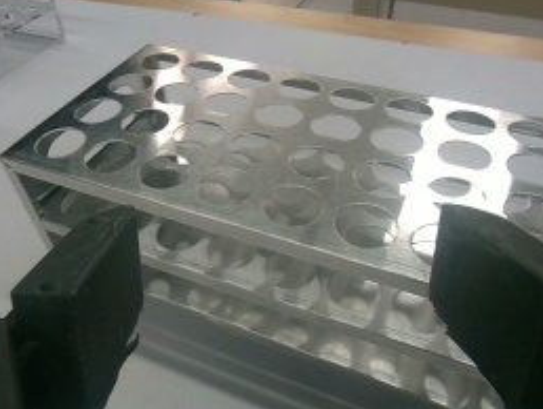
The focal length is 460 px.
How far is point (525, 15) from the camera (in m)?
1.282
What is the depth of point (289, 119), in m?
0.187
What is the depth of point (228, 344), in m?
0.194
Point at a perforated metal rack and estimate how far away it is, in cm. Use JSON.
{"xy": [289, 171], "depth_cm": 15.5}
